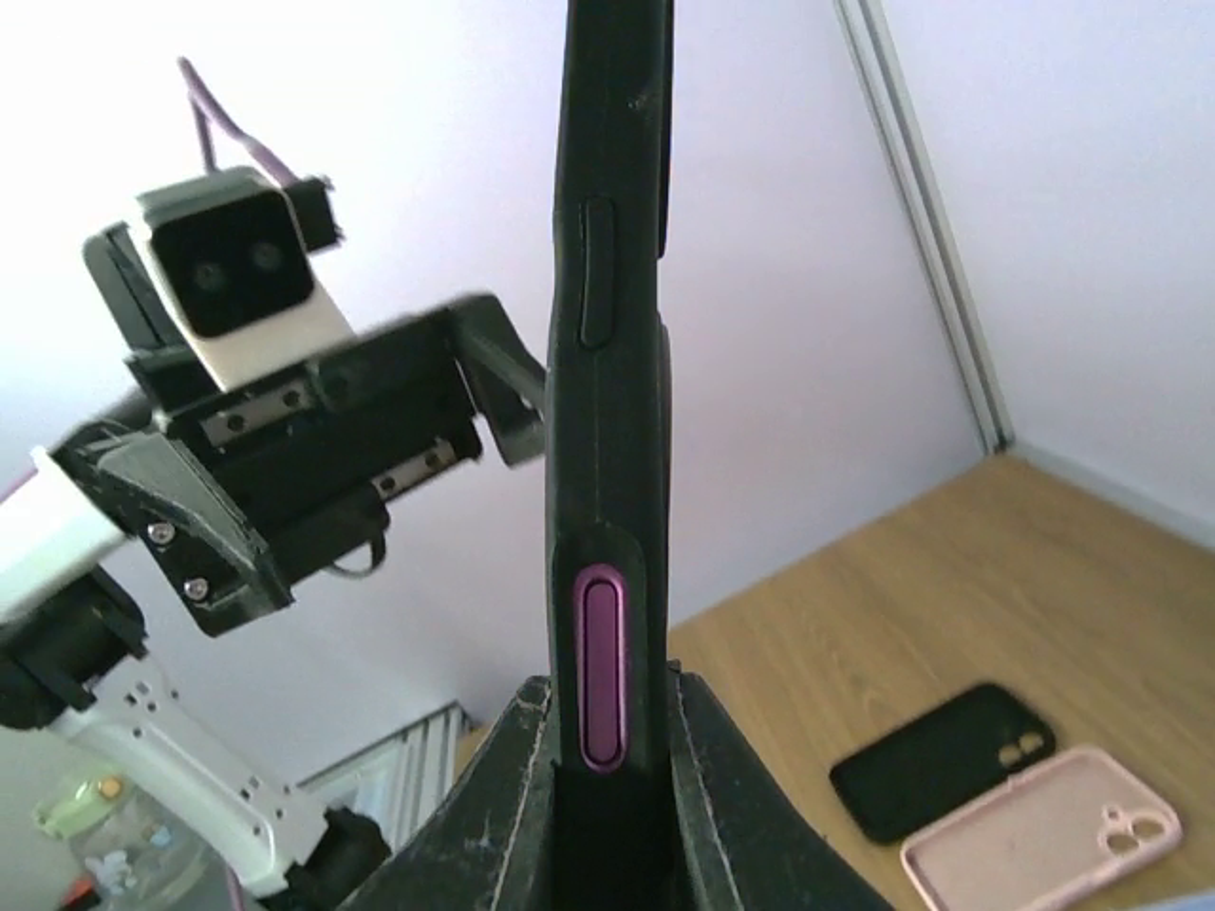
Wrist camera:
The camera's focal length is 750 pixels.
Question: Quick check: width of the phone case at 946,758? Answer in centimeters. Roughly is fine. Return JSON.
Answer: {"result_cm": 7}

